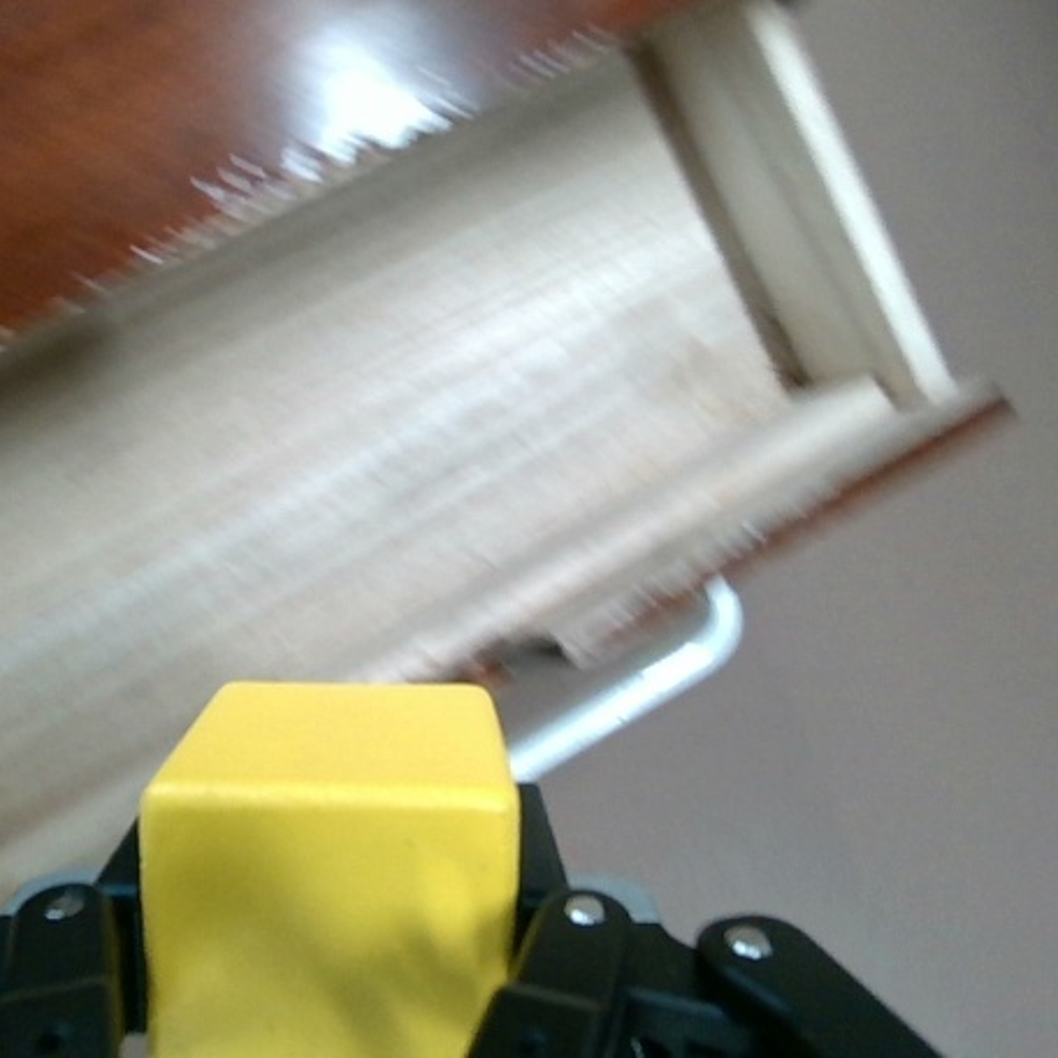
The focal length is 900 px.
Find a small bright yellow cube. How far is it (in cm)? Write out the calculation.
Position in the image: (328, 827)
Opposite edges: (142, 870), (516, 870)
Size in pixels = 516 - 142 = 374 px
Physical size: about 5.2 cm
Depth = focal length * physical size / size in pixels = 900 * 5.2 / 374 = 12.5 cm
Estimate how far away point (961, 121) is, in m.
0.45
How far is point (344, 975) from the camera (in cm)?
12.4
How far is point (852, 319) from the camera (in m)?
0.28
